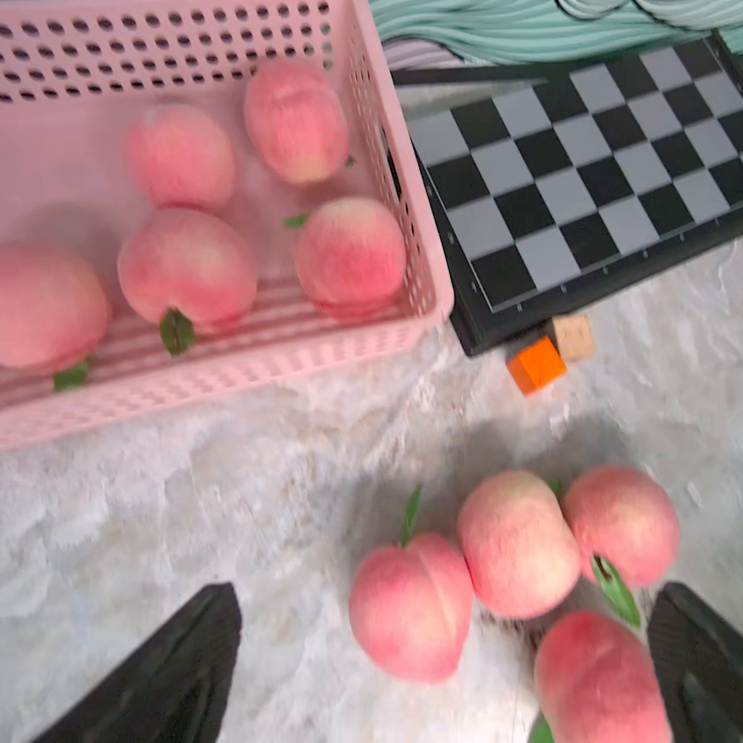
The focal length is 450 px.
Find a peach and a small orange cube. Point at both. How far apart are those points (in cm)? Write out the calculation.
Peach: at (512, 532), depth ≈ 26.8 cm
Small orange cube: at (535, 367), depth ≈ 34.1 cm
Offset across the image ≈ 9.3 cm
Depth offset = 34.1 − 26.8 = 7.3 cm
Distance = √(offset across the image² + depth offset²) = √(9.3² + 7.3²) = 11.8 cm
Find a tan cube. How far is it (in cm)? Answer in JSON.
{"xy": [571, 328], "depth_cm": 34.9}
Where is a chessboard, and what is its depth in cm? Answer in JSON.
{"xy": [593, 175], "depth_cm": 37.8}
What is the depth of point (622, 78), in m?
0.410
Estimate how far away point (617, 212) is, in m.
0.372
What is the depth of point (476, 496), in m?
0.294
